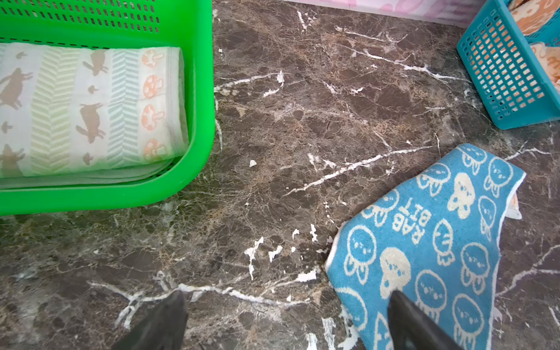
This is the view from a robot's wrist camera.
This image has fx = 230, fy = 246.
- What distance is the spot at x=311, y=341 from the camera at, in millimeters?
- around 262 mm
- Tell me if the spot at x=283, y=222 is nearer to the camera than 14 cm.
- no
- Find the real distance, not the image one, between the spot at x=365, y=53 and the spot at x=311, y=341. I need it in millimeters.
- around 432 mm
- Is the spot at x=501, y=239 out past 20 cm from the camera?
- yes
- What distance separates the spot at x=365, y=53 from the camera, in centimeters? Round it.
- around 42 cm
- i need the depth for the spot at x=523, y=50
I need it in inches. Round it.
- around 14 in
